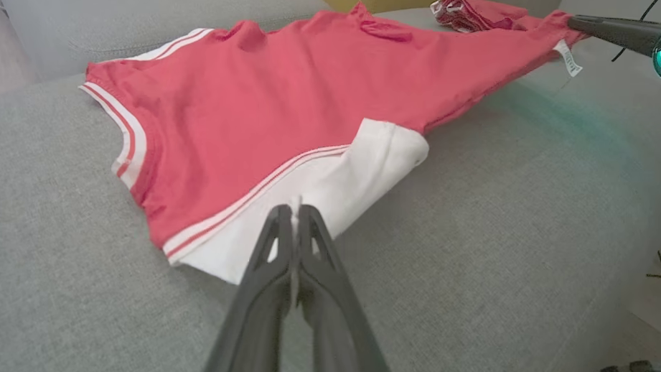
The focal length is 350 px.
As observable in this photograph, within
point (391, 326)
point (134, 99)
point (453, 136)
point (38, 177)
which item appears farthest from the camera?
point (453, 136)

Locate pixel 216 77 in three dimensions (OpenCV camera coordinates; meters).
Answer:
(-0.108, -0.103, 0.320)

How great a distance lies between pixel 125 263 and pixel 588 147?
40.7 cm

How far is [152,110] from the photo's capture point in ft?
0.881

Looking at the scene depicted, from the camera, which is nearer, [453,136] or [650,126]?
[453,136]

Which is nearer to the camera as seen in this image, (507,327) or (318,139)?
(507,327)

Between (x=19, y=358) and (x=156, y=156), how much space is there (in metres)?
0.135

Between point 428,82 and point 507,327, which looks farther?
point 428,82

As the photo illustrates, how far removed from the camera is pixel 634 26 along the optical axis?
30.7 cm

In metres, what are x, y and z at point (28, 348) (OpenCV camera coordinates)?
(-0.138, 0.075, 0.141)

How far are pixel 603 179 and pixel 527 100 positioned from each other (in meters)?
0.115

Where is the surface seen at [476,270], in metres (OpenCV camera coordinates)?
(0.090, 0.053, 0.225)

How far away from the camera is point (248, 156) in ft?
0.796

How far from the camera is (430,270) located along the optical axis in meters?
0.216

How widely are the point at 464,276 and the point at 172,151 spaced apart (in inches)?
8.14

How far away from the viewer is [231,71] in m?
0.328

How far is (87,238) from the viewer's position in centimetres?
18.5

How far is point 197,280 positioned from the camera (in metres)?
0.180

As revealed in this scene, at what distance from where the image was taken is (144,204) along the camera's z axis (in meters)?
0.202

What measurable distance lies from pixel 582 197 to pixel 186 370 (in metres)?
0.317

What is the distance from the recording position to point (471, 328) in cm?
19.9

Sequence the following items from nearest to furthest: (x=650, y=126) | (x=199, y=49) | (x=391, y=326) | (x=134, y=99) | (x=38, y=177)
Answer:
(x=391, y=326) → (x=38, y=177) → (x=134, y=99) → (x=199, y=49) → (x=650, y=126)

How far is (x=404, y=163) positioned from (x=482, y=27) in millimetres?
409
